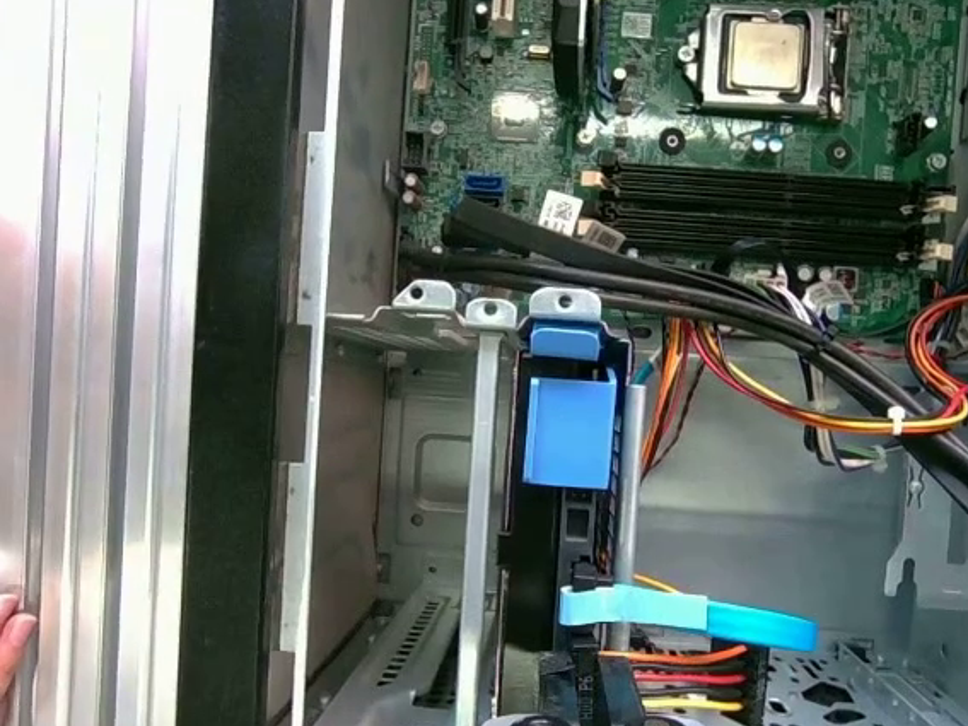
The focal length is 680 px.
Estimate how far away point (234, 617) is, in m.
0.150
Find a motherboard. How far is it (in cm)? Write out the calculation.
Location: (695, 130)
Edge pixels: (403, 163), (948, 163)
Size in the image = 948 - 403 = 545 px
Physical size ≈ 24.2 cm
Depth = focal length · physical size / size in the image = 680 · 24.2 / 545 = 30.2 cm
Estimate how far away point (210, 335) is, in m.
0.148
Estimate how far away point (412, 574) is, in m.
0.320
